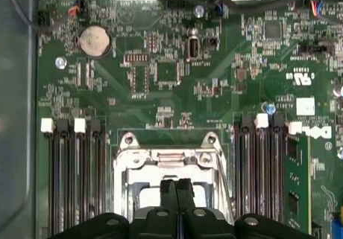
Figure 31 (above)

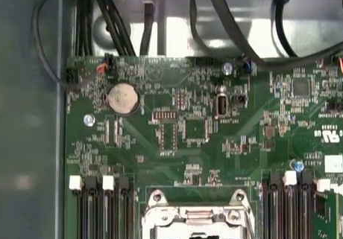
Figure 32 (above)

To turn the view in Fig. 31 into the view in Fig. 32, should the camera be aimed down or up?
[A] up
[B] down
[A]
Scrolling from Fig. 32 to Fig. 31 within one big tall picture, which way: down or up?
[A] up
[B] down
[B]
